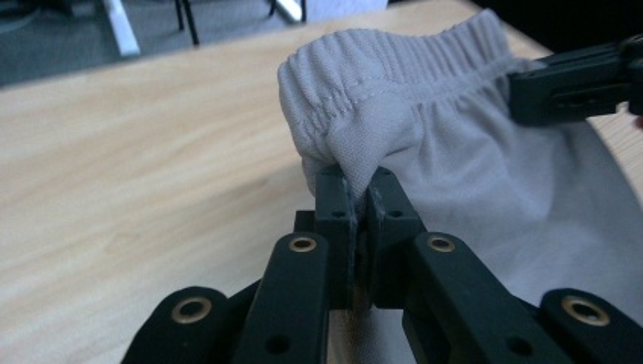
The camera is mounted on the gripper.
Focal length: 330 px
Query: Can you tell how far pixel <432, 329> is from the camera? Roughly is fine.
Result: Roughly 7 cm from the viewpoint.
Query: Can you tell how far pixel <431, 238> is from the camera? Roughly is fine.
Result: Roughly 7 cm from the viewpoint.
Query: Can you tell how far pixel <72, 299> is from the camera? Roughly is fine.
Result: Roughly 19 cm from the viewpoint.
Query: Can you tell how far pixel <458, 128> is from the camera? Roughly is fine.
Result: Roughly 13 cm from the viewpoint.
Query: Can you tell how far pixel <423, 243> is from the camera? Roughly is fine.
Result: Roughly 7 cm from the viewpoint.
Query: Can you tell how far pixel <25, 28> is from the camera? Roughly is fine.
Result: Roughly 137 cm from the viewpoint.
